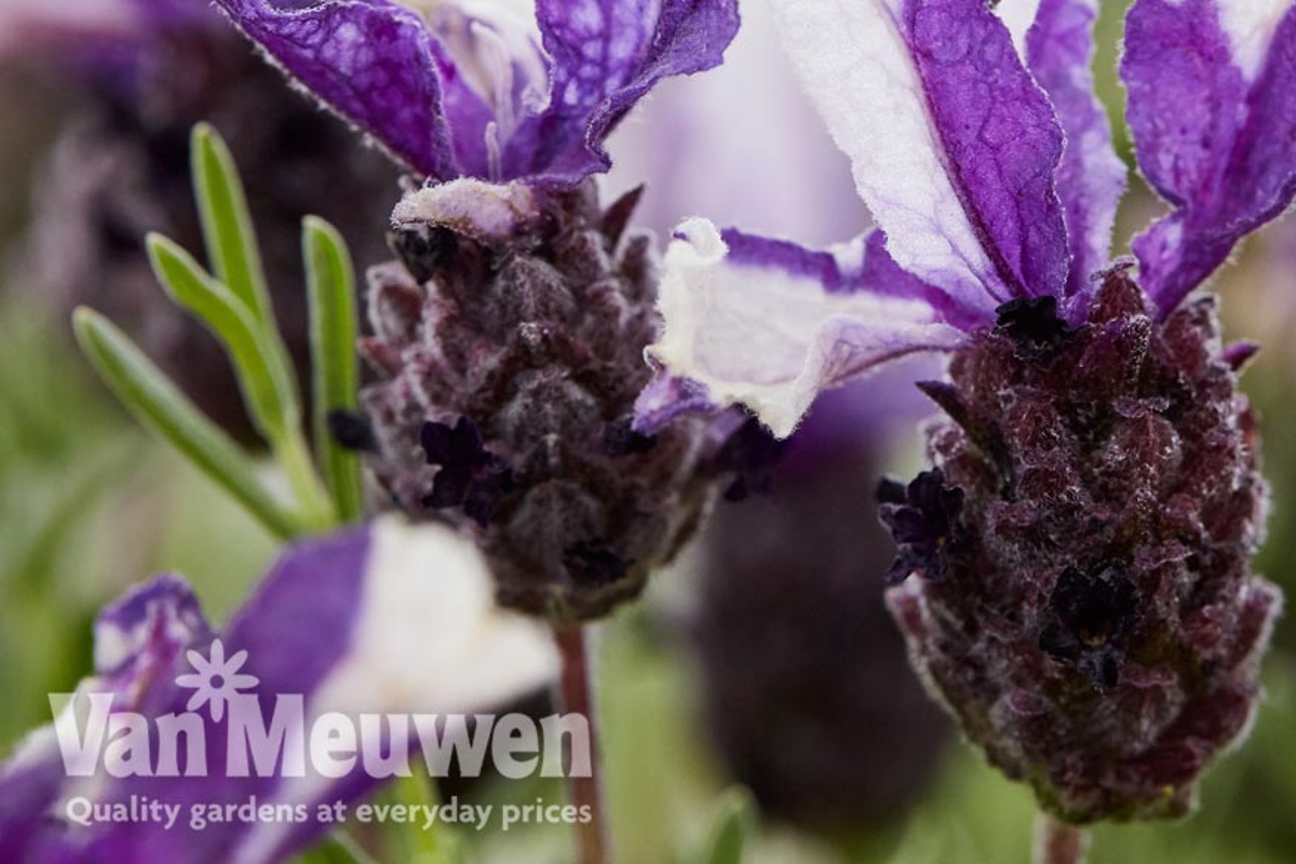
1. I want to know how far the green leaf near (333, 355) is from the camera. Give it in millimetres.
Roughly 164 mm
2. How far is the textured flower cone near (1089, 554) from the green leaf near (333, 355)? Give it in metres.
Roughly 0.040 m
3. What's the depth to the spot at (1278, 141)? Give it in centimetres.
Roughly 14.5 cm
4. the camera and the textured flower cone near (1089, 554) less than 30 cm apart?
Yes
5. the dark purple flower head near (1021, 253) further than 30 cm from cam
No
